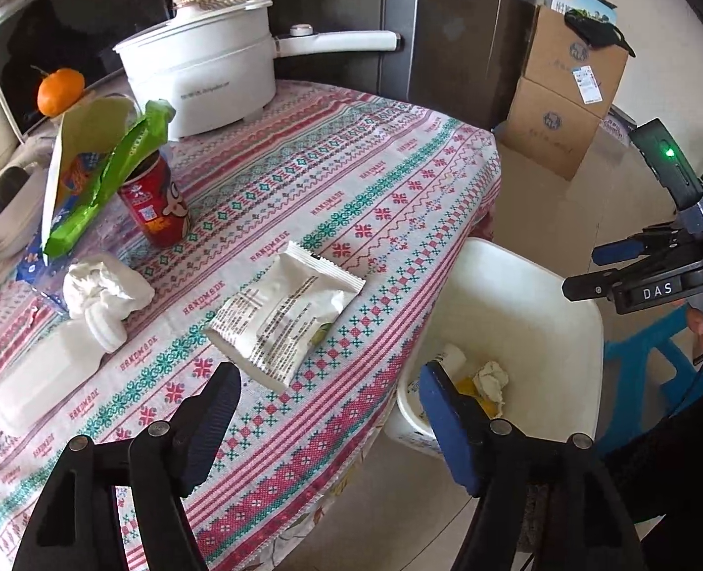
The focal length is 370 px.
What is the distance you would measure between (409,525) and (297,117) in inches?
25.42

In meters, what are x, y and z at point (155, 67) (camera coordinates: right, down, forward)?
(-0.233, -0.269, 0.248)

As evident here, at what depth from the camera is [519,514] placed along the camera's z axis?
4.1cm

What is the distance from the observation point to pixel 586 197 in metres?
0.90

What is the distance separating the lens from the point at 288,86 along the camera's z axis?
44.8cm

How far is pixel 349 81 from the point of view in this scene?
21.83 inches

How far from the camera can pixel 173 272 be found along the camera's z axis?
0.24 m

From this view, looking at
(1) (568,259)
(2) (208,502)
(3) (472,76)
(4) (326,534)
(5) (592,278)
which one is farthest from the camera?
(1) (568,259)

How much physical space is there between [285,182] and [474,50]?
65.7cm

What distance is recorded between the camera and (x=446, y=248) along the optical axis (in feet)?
0.83

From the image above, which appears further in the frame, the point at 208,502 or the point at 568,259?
the point at 568,259

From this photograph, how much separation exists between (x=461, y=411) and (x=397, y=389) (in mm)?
176

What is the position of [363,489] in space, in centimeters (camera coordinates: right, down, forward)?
(2.4, 31.9, 41.0)

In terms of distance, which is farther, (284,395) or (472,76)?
(472,76)

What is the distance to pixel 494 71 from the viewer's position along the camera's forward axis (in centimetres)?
71.8

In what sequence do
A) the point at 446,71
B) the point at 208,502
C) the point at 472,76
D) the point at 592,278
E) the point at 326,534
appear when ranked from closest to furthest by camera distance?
the point at 208,502
the point at 592,278
the point at 326,534
the point at 446,71
the point at 472,76

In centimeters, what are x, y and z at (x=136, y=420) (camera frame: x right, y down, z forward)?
(-15.2, 9.7, 16.6)

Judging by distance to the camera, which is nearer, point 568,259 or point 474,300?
point 474,300

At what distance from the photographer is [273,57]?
1.190 feet

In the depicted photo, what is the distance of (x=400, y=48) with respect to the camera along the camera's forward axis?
0.43 meters

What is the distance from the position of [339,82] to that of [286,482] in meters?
0.70

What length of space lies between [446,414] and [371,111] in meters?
0.43

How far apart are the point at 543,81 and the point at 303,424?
3.902 ft
